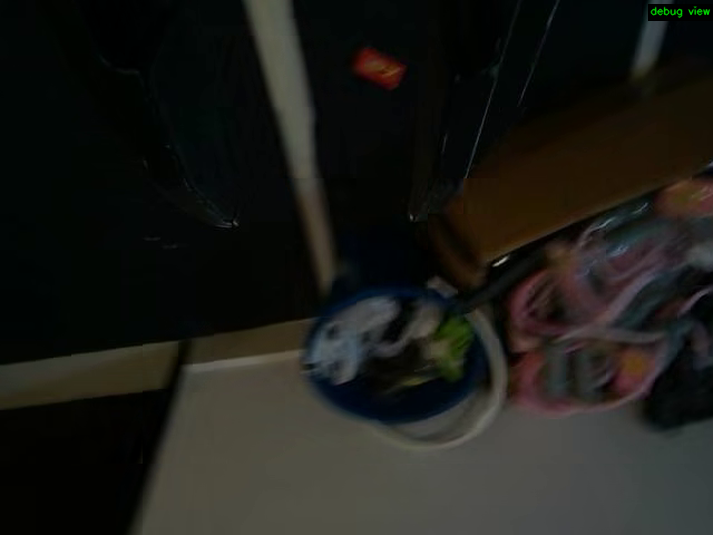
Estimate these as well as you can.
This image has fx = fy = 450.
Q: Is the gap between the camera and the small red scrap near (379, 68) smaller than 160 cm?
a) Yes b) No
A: a
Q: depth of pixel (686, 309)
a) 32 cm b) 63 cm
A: b
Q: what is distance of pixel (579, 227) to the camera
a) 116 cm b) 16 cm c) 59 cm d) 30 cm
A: c
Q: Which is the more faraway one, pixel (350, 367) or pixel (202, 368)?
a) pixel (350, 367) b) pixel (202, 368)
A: b
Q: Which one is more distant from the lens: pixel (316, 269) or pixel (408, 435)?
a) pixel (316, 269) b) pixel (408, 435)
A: a
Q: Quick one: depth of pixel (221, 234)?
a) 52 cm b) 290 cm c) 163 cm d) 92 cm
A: d
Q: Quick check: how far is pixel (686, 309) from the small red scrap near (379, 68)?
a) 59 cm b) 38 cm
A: a
